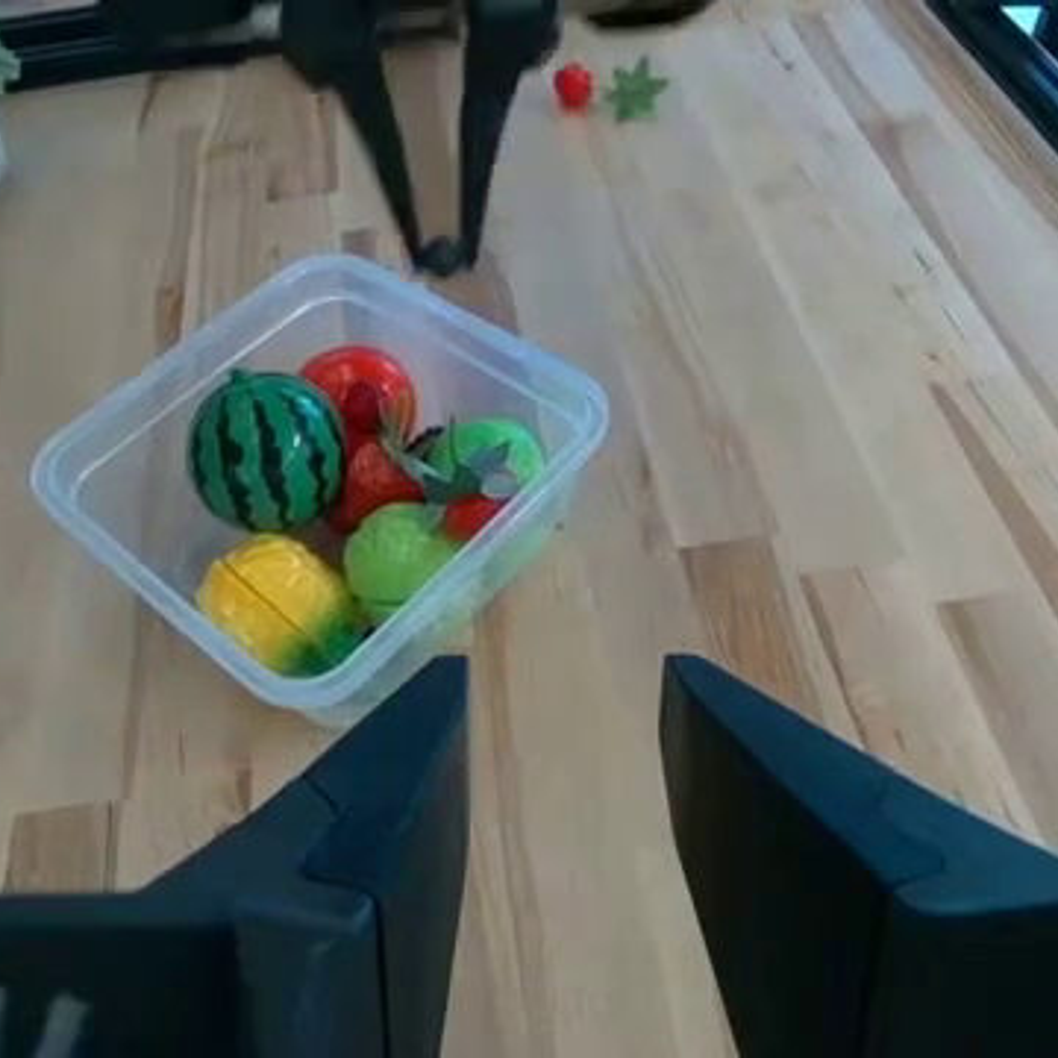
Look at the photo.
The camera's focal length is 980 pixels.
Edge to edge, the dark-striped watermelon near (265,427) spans 5.9 cm.
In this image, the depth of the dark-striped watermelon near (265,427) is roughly 37.0 cm.
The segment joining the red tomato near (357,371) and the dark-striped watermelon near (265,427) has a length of 5.0 cm.
